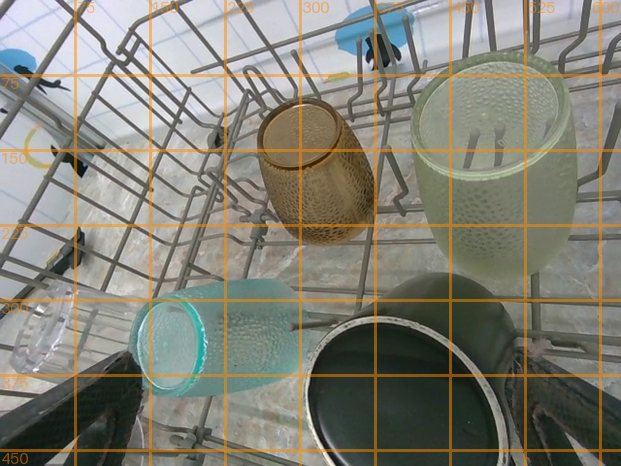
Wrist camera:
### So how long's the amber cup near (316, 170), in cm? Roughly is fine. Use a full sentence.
The real-world length of the amber cup near (316, 170) comes to approximately 10 cm.

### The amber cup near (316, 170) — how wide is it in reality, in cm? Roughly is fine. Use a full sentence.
A grasp on the amber cup near (316, 170) requires a jaw opening of about 6 cm.

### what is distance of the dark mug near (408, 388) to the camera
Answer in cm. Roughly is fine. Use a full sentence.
The camera depth at the dark mug near (408, 388) is 14 cm.

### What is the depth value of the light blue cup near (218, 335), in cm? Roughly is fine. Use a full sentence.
The estimated depth of the light blue cup near (218, 335) from the camera is 20 cm.

